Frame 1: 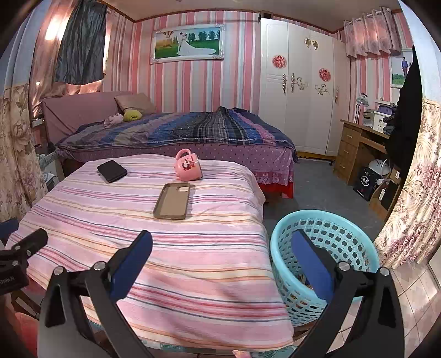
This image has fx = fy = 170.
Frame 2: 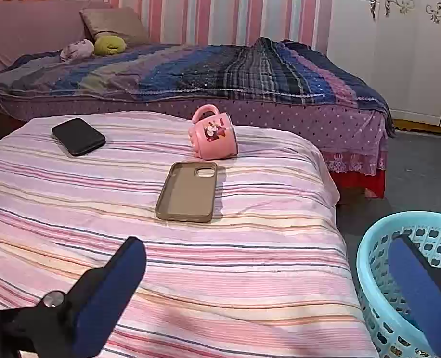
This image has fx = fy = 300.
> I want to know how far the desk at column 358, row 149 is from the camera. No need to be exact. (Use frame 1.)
About 1.4m.
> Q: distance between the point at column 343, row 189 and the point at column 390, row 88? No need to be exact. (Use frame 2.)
About 1.6m.
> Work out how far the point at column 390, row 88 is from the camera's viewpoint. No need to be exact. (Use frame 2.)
About 2.1m.
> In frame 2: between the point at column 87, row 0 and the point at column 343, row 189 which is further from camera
The point at column 87, row 0.
